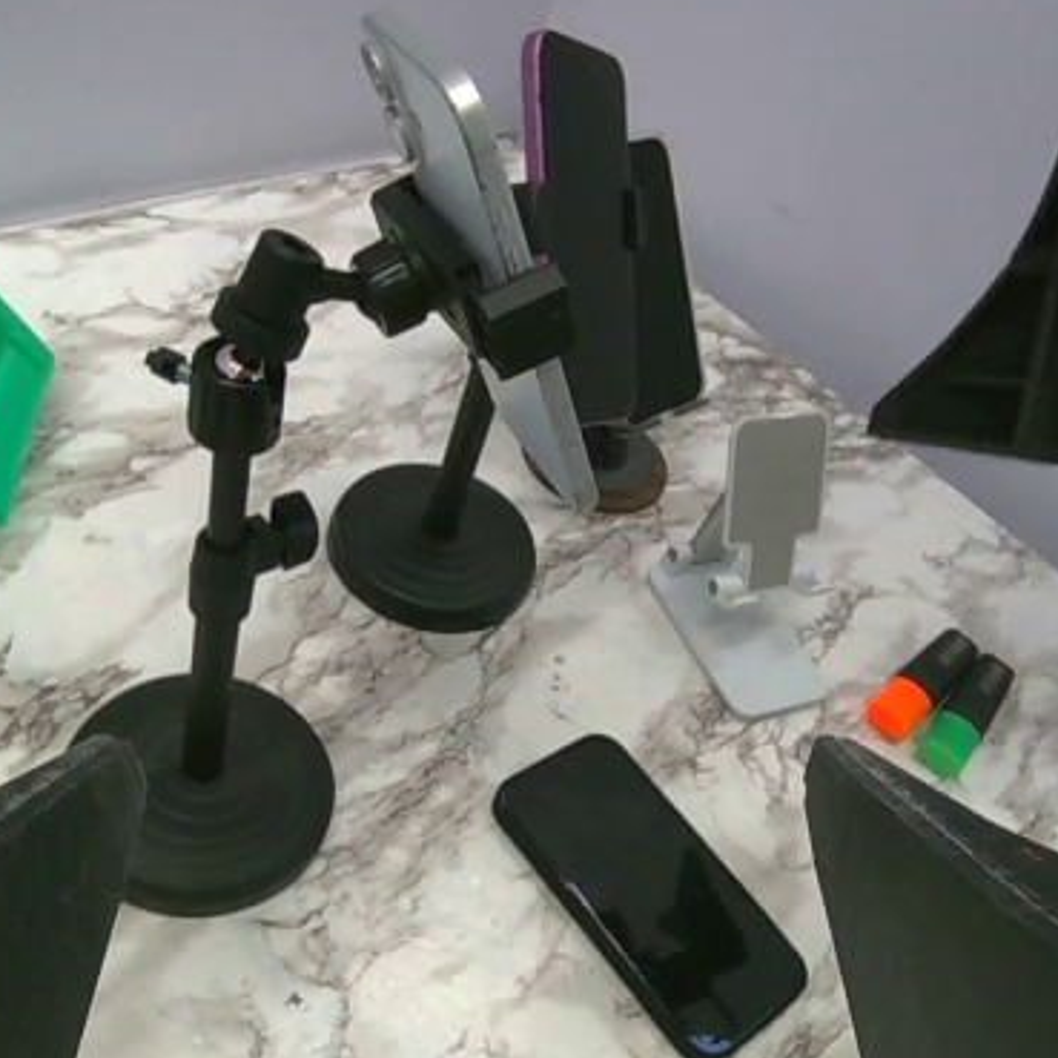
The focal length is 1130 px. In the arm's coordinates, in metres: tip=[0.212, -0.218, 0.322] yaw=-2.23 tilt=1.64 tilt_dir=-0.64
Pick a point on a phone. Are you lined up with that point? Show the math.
Phone: pixel (695, 950)
Spot straight below the gripper: below the image
Gap right in the image ≈ 0.165 m
Gap up in the image ≈ 0.143 m
Image right, in the arm's axes = (cos(yaw), sin(yaw)) = (cos(-2.23), sin(-2.23)) = (-0.612, -0.790)
Image up, in the arm's axes = (-sin(yaw), cos(yaw)) = (0.790, -0.612)
Move = gap right × image right + gap up × image up = 0.165 × (-0.612, -0.790) + 0.143 × (0.790, -0.612) = (0.012, -0.218) m
Target = tip + move = (0.212, -0.218) + (0.012, -0.218) = (0.224, -0.436) m
Distance to move = √(0.012² + (-0.218)²) = 0.218 m
Lined up (within 0.02 m)? 0.218 ≥ 0.02, so no
